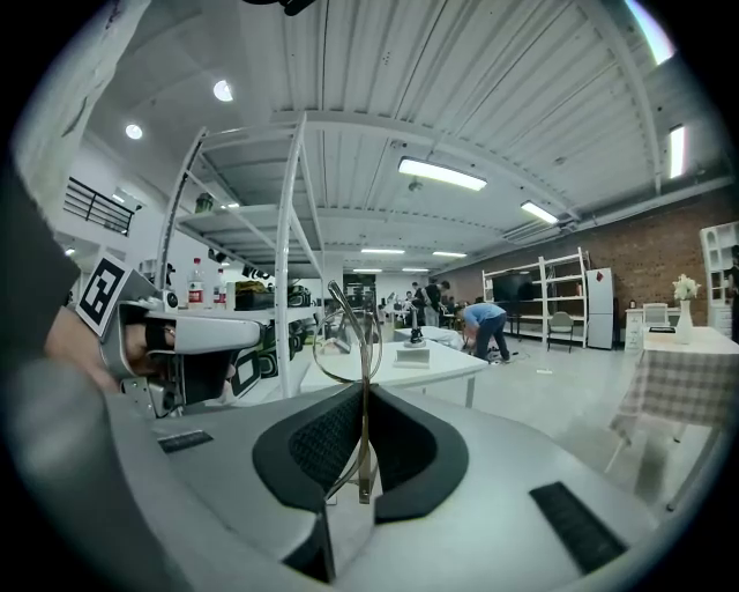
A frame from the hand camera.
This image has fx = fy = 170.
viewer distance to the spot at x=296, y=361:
1.153 meters
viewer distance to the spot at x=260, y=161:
0.749 meters
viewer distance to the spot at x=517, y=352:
2.743 meters
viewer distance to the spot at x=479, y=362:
0.701 meters
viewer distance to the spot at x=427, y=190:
2.573 meters
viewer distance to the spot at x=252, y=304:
1.010 meters
